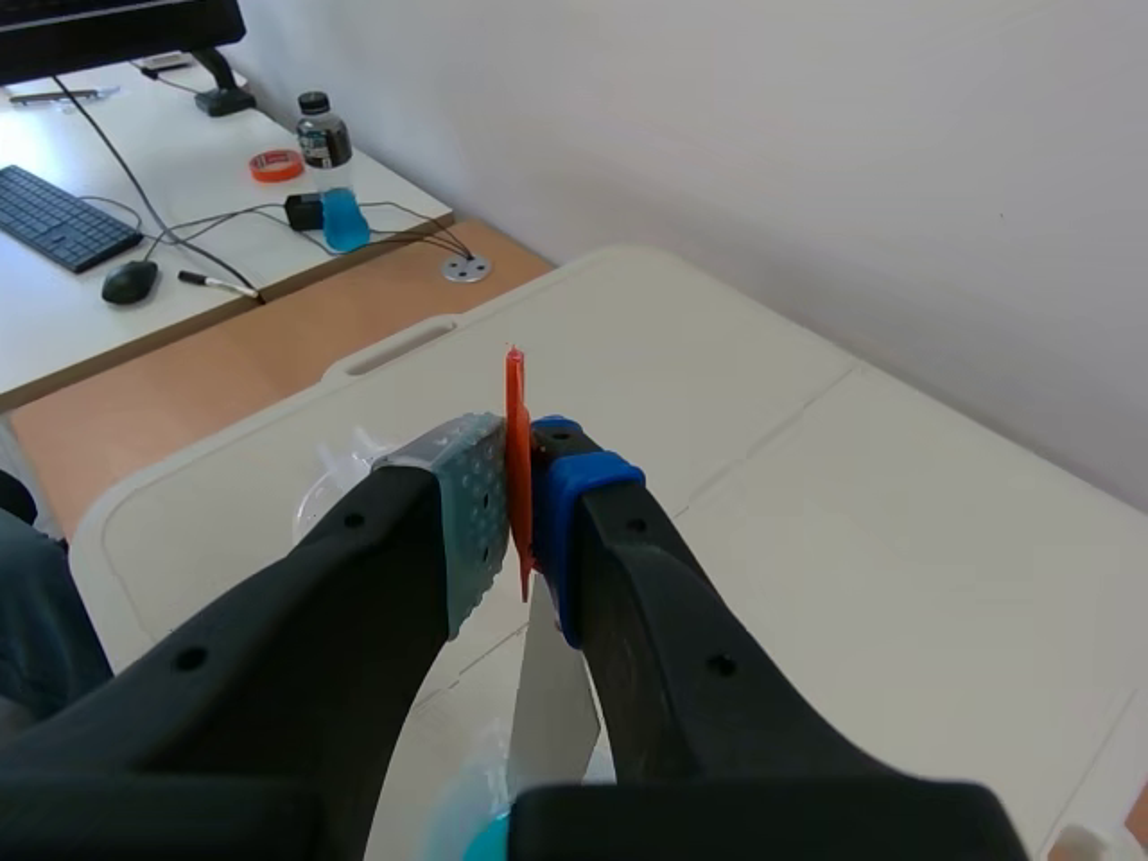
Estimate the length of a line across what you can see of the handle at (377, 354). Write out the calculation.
True size ≈ 12.7 cm
Endpoints: (328, 379), (456, 315)
Apparent size = √((456 − 328)² + (379 − 315)²) = 143 px
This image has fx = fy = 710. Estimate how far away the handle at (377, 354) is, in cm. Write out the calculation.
Depth = focal length × true size ÷ apparent size = 710 × 12.7 ÷ 143 = 63.1 cm
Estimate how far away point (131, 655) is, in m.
0.397
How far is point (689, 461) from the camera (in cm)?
50.8
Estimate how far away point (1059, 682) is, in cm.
39.2
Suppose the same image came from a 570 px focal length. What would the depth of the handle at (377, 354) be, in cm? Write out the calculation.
Depth = focal length × true size ÷ apparent size = 570 × 12.7 ÷ 143 = 50.6 cm
